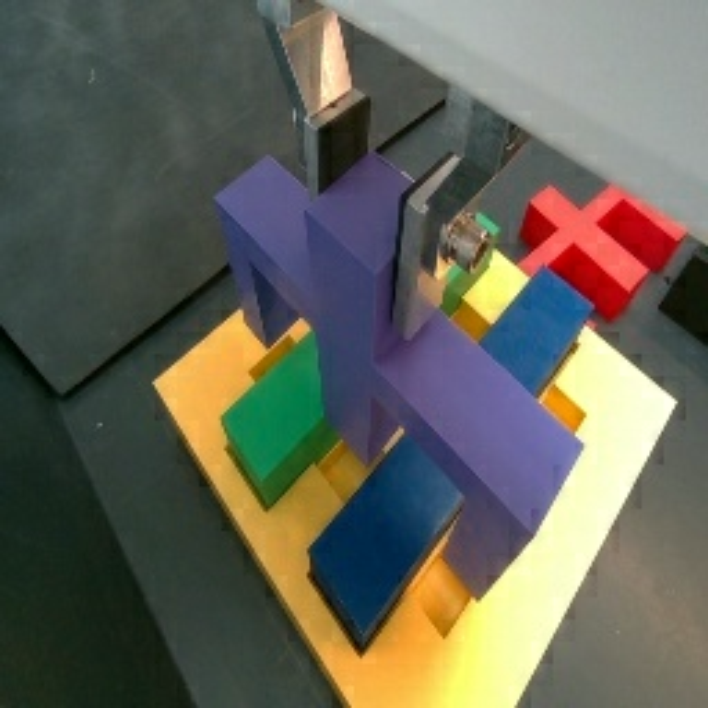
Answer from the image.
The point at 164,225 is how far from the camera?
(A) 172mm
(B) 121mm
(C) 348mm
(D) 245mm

(C) 348mm

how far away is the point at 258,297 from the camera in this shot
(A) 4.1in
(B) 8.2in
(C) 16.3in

(B) 8.2in

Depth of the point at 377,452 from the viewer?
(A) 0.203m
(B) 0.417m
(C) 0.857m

(A) 0.203m

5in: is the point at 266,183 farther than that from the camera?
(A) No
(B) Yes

(B) Yes

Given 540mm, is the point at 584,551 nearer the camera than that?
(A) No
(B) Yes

(B) Yes

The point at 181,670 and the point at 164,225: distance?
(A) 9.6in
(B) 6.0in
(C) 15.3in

(A) 9.6in

